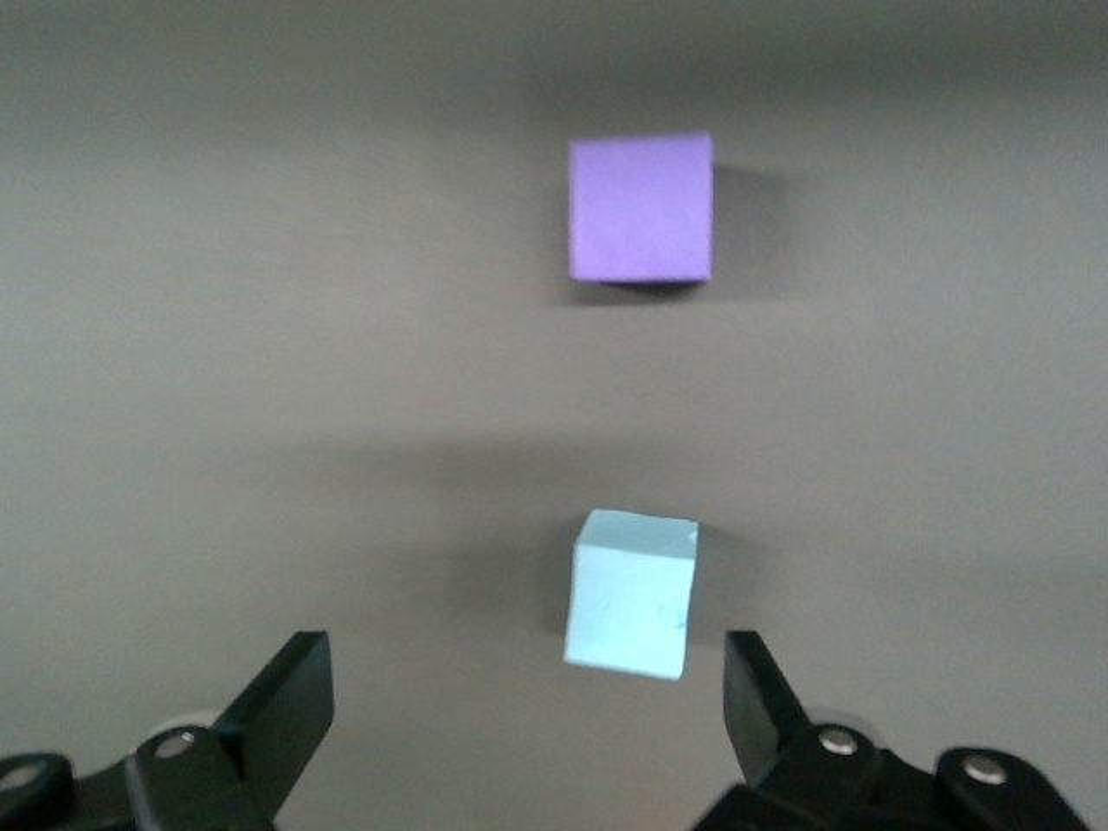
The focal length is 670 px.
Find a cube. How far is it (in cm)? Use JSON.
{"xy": [632, 594], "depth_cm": 32.3}
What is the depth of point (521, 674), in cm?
40.9
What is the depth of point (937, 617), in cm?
35.4
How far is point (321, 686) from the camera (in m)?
0.148
